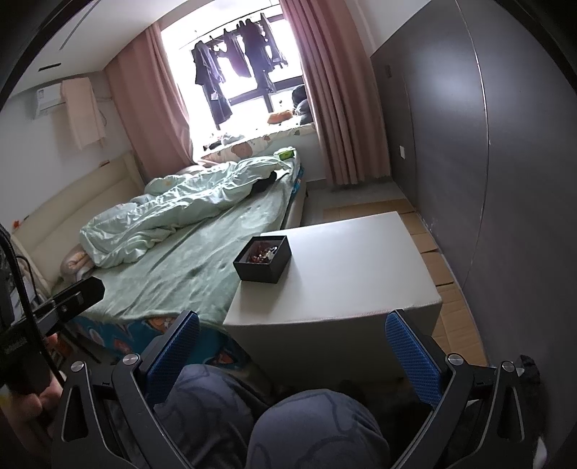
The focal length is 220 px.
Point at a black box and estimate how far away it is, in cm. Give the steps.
Pixel: (269, 272)
Edges: (234, 259), (289, 259)
Size in the image = 289 − 234 = 55 px
Actual size ≈ 13.7 cm
Depth = focal length × actual size ÷ size in the image = 220 × 13.7 ÷ 55 = 54.8 cm
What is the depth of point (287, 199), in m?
1.199
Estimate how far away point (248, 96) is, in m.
2.438
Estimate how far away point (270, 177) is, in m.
1.160
